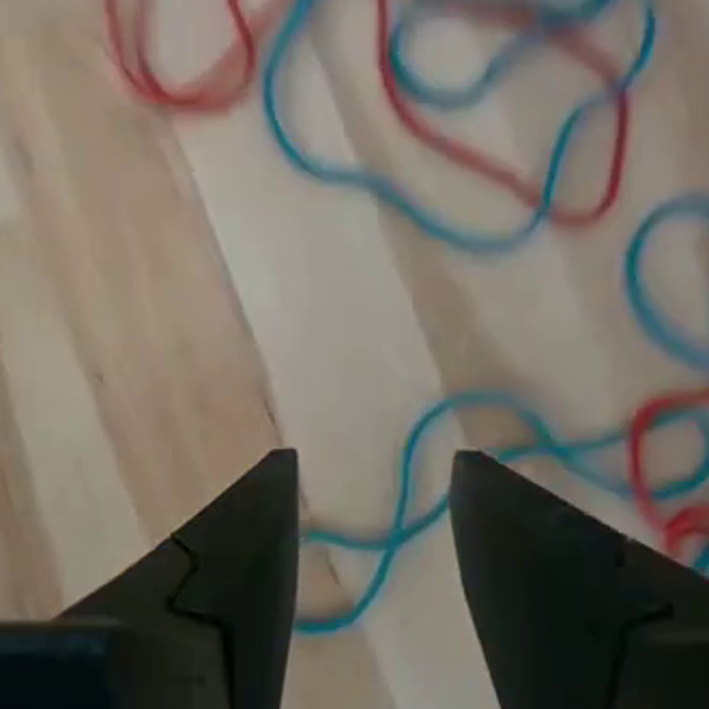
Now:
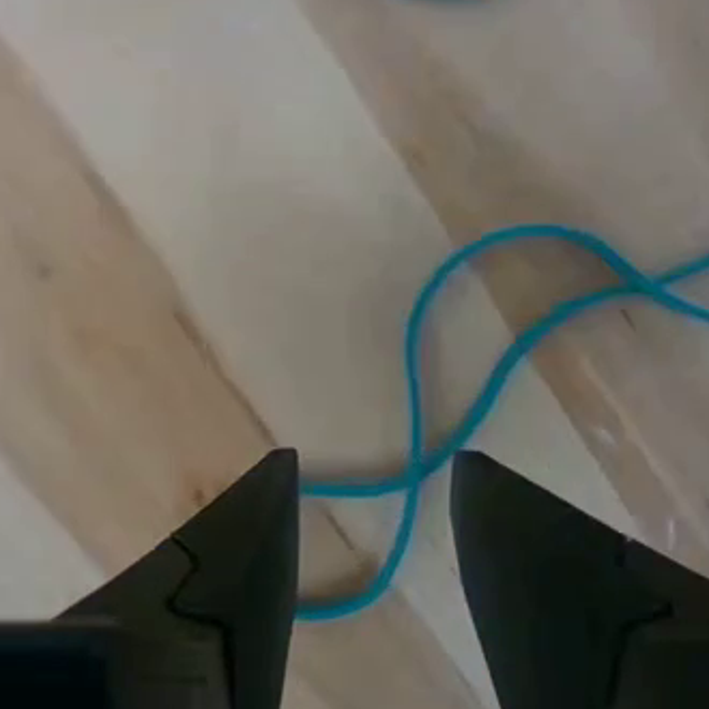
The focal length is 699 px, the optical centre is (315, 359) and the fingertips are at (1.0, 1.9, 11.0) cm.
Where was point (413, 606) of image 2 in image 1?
[372, 645]
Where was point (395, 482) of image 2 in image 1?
[379, 544]
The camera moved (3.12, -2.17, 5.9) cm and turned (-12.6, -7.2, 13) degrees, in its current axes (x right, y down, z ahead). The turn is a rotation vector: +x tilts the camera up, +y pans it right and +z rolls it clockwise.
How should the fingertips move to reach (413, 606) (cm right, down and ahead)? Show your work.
In image 1: (372, 645)
Lens distortion: small
Corrected for the turn = (372, 645) rotated by (12.6, 7.2, -13) degrees = (499, 455)
Parallax in y = 455 - 606 = -151 px
Pixels from centre = 455 - 359 = 96 px
Depth = (focal length * move down - pixels from centre * move ahead) / parallax = (699 * (-2.17) - 96 * 5.9) / (-151) = (-1516.83 - 566.4) / (-151) = -2083.23 / (-151) = 13.8 cm
Right of the camera = (x - centre x) * depth / focal length = (413 - 315) * 13.8 / 699 = 1.9 cm
Down from the camera = (y - centre y) * depth / focal length = (606 - 359) * 13.8 / 699 = 4.9 cm
From the fingertips = (right, down, depth) - fingertips = (1.9, 4.9, 13.8) - (1.0, 1.9, 11.0) = (0.9, 3.0, 2.8) cm
Would closing now pinch that exact spot? no
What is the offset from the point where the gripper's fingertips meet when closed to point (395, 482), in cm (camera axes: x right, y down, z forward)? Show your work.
In image 1: (379, 544)
Lens distortion: small
Corrected for the turn = (379, 544) rotated by (12.6, 7.2, -13) degrees = (488, 361)
Parallax in y = 361 - 482 = -121 px
Pixels from centre = 361 - 359 = 2 px
Depth = (focal length * move down - pixels from centre * move ahead) / parallax = (699 * (-2.17) - 2 * 5.9) / (-121) = (-1516.83 - 11.8) / (-121) = -1528.63 / (-121) = 12.6 cm
Right of the camera = (x - centre x) * depth / focal length = (395 - 315) * 12.6 / 699 = 1.4 cm
Down from the camera = (y - centre y) * depth / focal length = (482 - 359) * 12.6 / 699 = 2.2 cm
From the fingertips = (right, down, depth) - fingertips = (1.4, 2.2, 12.6) - (1.0, 1.9, 11.0) = (0.4, 0.3, 1.6) cm
Would closing now pinch that exact spot? maybe
